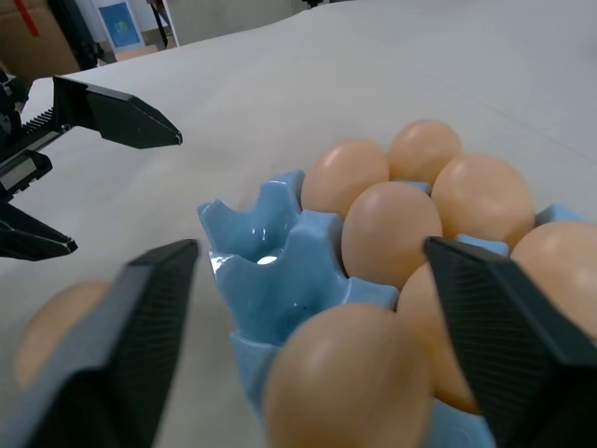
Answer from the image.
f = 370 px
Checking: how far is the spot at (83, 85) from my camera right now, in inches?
7.3 inches
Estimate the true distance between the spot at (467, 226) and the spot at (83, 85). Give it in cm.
19.6 centimeters
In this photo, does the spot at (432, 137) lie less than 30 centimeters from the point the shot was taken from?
yes
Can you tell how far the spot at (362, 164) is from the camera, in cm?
17.5 centimeters
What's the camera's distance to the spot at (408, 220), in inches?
5.4 inches
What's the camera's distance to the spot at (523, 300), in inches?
2.6 inches
